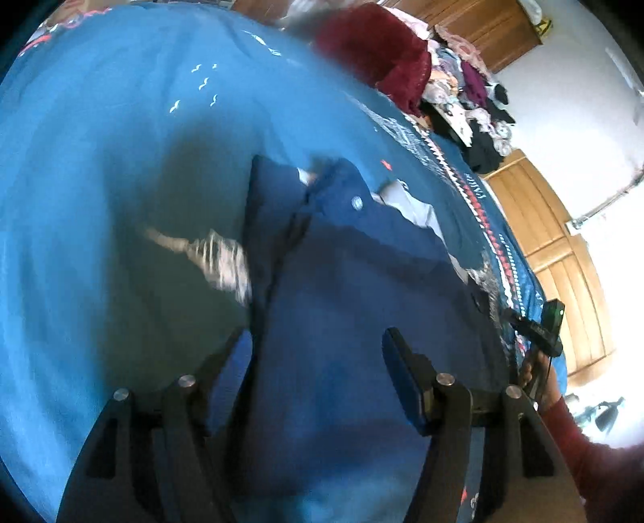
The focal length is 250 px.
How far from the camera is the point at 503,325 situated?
512 millimetres

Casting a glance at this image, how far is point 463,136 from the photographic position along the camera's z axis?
3.895 ft

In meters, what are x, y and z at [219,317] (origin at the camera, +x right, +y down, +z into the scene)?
(-0.058, 0.028, 0.131)

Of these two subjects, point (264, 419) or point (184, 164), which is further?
point (184, 164)

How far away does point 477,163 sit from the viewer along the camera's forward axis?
1.250m

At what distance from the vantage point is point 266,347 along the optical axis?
133 mm

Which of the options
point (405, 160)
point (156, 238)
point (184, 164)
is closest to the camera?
point (156, 238)

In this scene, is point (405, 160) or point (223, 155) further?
point (405, 160)

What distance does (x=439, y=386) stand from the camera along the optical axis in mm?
68

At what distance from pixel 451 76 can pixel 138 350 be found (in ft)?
6.264

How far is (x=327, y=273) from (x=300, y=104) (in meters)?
0.287

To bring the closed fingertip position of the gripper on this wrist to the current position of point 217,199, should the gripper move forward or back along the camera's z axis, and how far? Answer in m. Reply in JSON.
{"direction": "forward", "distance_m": 0.033}

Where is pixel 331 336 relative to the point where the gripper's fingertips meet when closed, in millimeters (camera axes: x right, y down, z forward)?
(7, 9, 27)

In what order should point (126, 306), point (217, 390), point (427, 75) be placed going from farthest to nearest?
1. point (427, 75)
2. point (126, 306)
3. point (217, 390)

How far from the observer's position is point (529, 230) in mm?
1057

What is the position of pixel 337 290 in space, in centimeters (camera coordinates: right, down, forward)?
(1.2, 1.6, 18.0)

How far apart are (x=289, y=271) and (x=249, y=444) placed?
11.2 centimetres

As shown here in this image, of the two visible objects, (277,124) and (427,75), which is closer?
(277,124)

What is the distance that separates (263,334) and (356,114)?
0.520m

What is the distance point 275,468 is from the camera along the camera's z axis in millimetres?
94

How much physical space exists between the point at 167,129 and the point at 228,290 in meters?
0.145

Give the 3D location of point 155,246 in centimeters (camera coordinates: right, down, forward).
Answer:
(-9.7, -1.3, 12.2)

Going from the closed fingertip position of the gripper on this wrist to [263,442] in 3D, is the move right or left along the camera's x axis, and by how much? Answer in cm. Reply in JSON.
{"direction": "left", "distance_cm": 2.9}

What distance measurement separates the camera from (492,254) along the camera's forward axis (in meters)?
0.669

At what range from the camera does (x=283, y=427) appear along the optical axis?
111 millimetres

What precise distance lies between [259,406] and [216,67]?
37.1cm

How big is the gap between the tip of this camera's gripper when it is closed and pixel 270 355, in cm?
3.1
